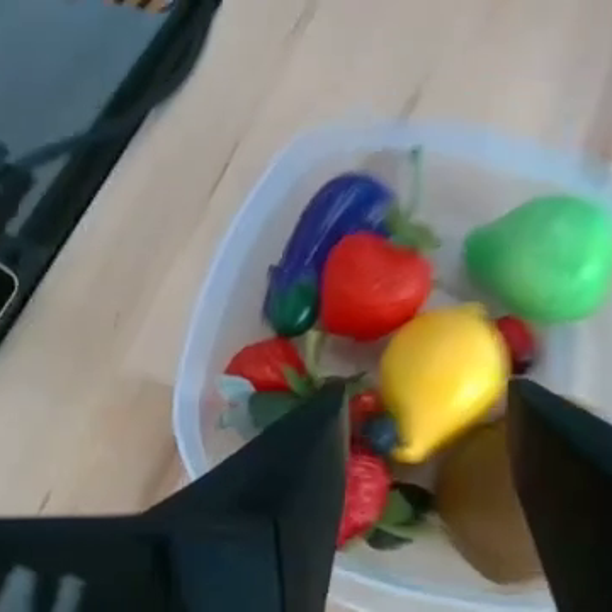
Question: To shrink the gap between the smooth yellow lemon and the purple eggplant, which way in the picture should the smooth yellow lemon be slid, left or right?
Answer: left

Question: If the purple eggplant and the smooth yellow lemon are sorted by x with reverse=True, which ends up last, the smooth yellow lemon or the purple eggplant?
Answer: the purple eggplant

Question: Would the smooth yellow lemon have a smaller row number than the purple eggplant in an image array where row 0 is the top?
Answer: no

